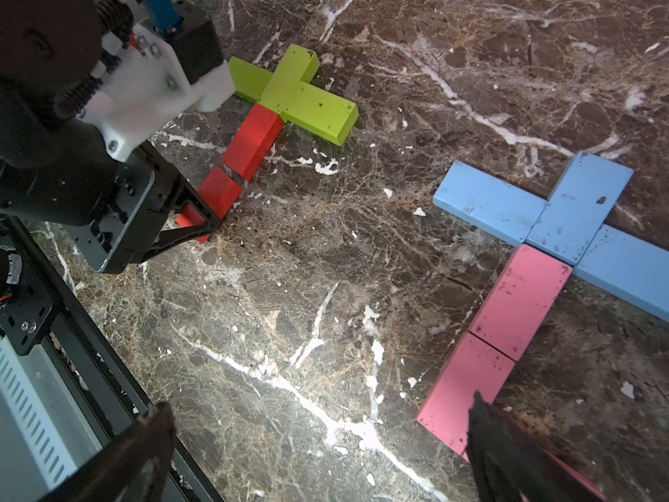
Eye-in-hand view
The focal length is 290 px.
Reading the picture upward from its lower edge, which comes last, the pink block at 514,310 or the lime green block at 251,77?
the lime green block

Suppose a radar at the camera lens pinged once. Would the echo off the pink block at 514,310 arrive after the echo off the red block at 263,124?
no

Placing cropped thumbnails of the pink block at 514,310 and the red block at 263,124 side by side in their original left-to-right order, which would be at the right end, the red block at 263,124 or the pink block at 514,310?
the pink block

Suppose the picture is reflected across a vertical line. Would the red block at 263,124 then sit to the right or left of the pink block at 514,310?
right

A horizontal line sweeps up the photo from the bottom edge. Which of the pink block at 514,310 or the red block at 263,124 does it touch first?
the pink block

